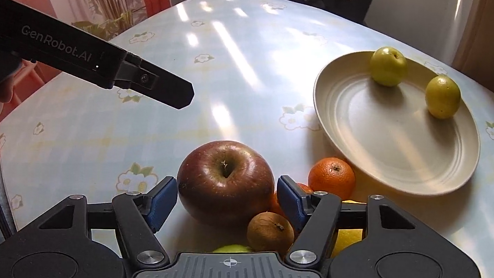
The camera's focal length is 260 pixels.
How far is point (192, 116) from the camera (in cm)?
27.7
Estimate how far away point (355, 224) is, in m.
0.083
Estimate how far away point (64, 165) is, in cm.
24.8
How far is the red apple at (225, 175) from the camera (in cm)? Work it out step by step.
Physical size ~ 4.9 cm
Edge pixels: (225, 140), (225, 226)
Size in pixels = 226 - 140 = 86 px
Distance from the camera = focal length * physical size / size in pixels = 260 * 4.9 / 86 = 14.8 cm
